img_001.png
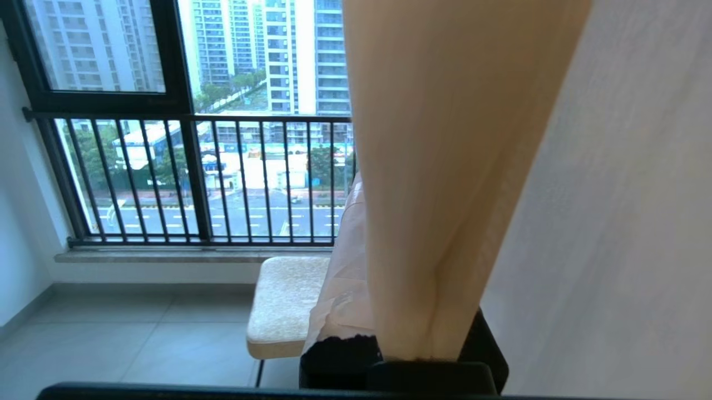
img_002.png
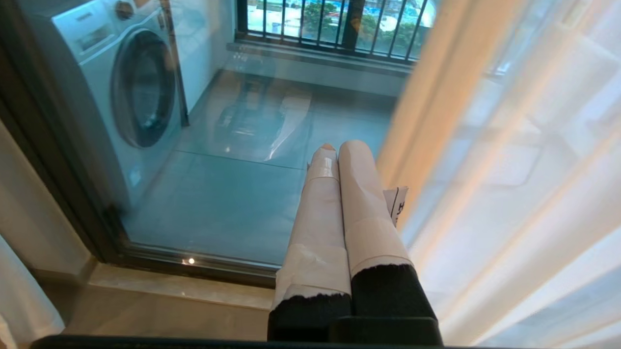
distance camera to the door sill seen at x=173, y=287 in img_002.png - 1.16 metres
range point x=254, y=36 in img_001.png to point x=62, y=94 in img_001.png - 1.03 metres
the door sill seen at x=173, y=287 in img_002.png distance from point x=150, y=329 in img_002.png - 0.15 metres
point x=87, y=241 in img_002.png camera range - 1.02 metres
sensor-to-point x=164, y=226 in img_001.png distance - 2.15 metres
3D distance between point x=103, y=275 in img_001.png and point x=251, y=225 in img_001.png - 0.91 metres
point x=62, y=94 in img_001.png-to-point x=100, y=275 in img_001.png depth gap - 0.30 metres
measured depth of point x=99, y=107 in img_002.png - 0.73 metres
